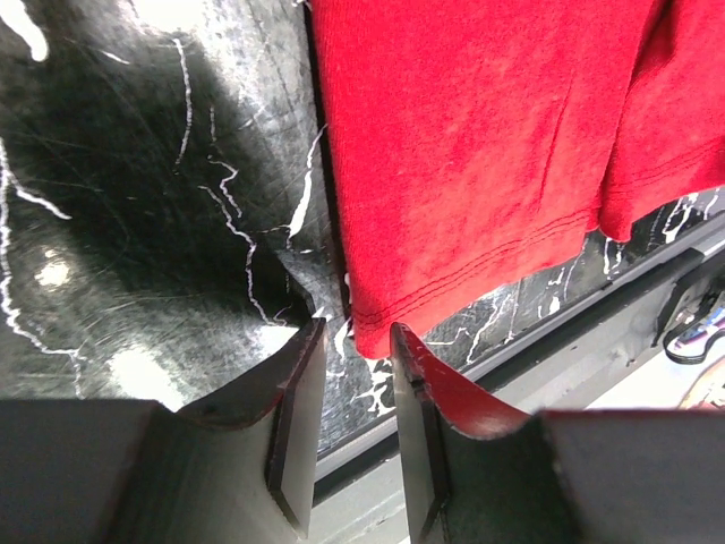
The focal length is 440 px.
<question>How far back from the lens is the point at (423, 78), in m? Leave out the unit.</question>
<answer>0.116</answer>
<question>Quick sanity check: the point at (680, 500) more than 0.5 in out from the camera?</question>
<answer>yes</answer>
